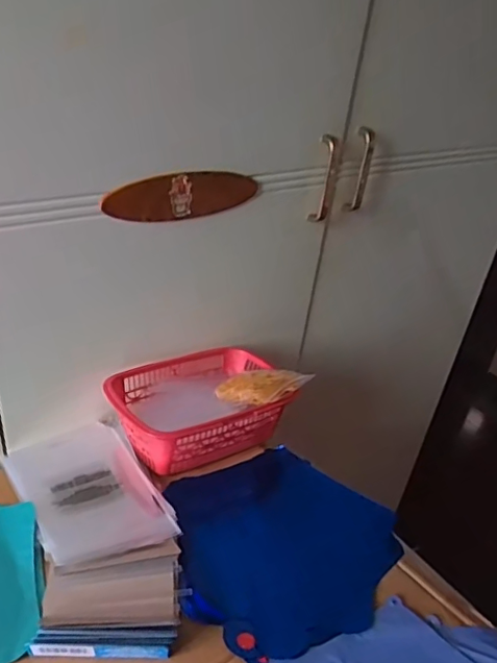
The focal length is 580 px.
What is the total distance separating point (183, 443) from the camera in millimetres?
636

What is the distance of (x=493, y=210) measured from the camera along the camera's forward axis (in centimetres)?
116.1

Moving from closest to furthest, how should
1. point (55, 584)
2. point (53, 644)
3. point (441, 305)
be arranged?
1. point (53, 644)
2. point (55, 584)
3. point (441, 305)

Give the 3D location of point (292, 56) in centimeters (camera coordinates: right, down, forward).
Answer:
(4.8, -31.0, 72.0)

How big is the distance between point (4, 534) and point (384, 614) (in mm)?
377

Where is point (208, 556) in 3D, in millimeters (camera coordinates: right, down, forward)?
(-39, 224, 558)

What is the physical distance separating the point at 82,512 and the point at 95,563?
0.257 ft

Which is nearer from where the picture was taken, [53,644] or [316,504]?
[53,644]

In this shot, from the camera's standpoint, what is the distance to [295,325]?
876mm

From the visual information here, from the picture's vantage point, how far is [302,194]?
781 millimetres

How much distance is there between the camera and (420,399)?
1.42 meters

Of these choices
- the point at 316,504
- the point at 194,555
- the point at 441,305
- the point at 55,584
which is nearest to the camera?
the point at 55,584

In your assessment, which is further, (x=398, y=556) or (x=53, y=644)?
(x=398, y=556)

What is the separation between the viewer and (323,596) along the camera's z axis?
53.8 centimetres

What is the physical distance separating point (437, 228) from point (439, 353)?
0.890ft

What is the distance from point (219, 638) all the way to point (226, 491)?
18.4cm

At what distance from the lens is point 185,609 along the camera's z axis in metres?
0.51

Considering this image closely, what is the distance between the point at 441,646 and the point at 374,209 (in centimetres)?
60.3

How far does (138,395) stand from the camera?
724 mm

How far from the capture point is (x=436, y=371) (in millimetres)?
1371

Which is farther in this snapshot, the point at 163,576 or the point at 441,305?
the point at 441,305

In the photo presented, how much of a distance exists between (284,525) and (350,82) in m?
0.52

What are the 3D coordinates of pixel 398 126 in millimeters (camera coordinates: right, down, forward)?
(294, -398, 1242)
